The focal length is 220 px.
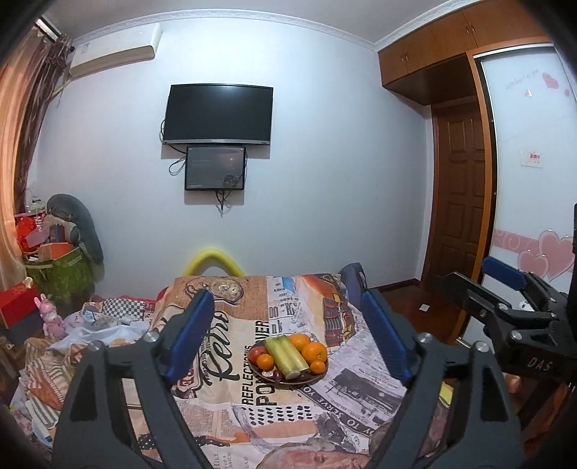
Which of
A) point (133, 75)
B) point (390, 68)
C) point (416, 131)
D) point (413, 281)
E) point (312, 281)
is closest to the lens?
point (312, 281)

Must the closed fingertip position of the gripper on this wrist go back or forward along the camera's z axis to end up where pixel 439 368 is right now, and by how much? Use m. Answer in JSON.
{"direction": "back", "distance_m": 0.071}

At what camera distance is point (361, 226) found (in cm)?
183.3

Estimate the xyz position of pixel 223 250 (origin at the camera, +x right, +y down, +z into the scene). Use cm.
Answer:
(-46.3, 12.7, 151.2)

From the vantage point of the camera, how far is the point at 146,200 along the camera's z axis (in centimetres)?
127.6

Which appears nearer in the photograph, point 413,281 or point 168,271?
point 168,271

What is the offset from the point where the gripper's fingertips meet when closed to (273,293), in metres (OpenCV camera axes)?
(-0.058, 0.191, 0.670)

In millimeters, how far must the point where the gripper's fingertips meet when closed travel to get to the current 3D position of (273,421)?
356

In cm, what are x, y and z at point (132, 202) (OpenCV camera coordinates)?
(-107.8, -20.5, 124.1)

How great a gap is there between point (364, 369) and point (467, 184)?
78.32 inches

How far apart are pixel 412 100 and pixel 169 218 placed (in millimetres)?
2543

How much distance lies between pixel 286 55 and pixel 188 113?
0.910 metres

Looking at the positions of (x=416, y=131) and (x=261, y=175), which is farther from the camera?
(x=416, y=131)

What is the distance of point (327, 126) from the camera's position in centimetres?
157.3

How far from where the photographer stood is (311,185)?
162.5 centimetres

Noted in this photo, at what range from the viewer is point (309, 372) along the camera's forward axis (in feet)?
1.399

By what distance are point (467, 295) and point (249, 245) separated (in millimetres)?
1515

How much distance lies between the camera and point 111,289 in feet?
4.179

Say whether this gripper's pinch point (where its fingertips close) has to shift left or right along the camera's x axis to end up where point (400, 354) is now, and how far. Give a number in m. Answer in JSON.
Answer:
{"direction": "right", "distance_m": 0.049}

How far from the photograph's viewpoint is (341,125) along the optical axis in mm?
1606

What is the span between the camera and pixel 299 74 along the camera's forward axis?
142.0 cm

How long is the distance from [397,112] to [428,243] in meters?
1.394

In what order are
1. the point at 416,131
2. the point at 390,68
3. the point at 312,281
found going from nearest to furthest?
1. the point at 312,281
2. the point at 390,68
3. the point at 416,131

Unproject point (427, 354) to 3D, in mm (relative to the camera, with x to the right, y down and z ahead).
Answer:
(57, 50, 69)

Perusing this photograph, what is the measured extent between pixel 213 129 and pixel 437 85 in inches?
74.70

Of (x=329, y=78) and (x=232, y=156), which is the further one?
(x=329, y=78)

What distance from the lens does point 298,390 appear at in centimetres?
38.4
